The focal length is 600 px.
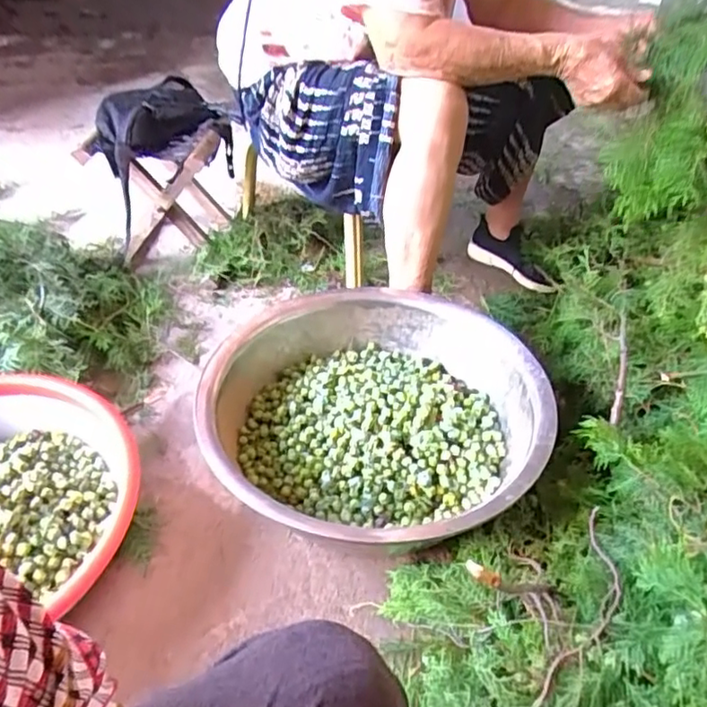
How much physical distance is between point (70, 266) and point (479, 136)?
0.776m

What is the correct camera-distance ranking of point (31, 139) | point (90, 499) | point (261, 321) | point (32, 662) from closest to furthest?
point (32, 662), point (90, 499), point (261, 321), point (31, 139)

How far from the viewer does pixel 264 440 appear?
82.4cm

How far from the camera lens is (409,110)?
2.720ft

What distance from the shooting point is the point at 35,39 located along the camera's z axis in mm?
2285

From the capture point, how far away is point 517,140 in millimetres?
1055

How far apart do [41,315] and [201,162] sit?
362 mm

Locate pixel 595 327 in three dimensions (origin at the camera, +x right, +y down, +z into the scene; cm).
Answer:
(38.1, -4.2, 94.0)

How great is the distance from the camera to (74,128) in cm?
177.3

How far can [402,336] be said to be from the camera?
3.155 ft

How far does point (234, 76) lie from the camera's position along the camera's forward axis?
3.242ft

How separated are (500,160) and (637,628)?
0.839 metres

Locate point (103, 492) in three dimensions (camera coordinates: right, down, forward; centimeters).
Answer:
(-31.6, 17.5, 75.3)

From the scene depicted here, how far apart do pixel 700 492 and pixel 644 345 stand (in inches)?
11.37

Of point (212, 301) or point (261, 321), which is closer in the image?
point (261, 321)

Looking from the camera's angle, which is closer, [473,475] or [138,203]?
[473,475]

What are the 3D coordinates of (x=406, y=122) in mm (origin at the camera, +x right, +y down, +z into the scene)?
(74, -322, 829)

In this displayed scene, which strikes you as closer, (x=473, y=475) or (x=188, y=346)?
(x=473, y=475)

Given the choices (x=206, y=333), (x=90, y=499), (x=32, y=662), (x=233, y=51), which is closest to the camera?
(x=32, y=662)

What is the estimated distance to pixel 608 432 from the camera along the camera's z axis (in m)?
0.716

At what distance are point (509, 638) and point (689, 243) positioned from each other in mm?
650

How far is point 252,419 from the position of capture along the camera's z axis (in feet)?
2.805

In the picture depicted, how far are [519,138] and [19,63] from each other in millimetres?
2004
